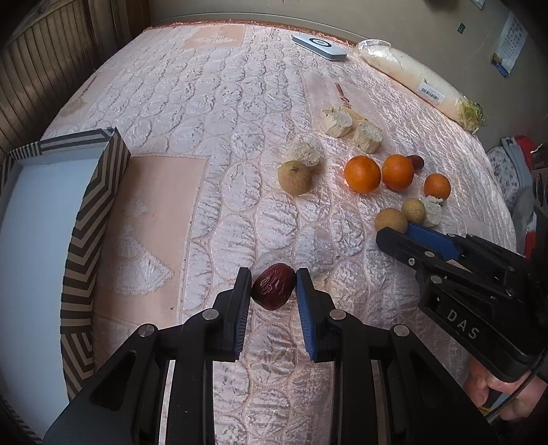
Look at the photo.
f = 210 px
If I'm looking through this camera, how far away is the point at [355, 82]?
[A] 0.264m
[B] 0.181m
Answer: [A] 0.264m
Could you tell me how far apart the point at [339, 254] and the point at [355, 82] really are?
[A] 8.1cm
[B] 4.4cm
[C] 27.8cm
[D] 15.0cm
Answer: [C] 27.8cm
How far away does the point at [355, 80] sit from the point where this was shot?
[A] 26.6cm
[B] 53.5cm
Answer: [A] 26.6cm
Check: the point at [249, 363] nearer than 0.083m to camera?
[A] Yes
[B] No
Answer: [B] No
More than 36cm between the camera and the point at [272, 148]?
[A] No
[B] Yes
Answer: [A] No
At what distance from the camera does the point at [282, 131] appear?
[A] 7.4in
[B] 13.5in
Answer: [A] 7.4in
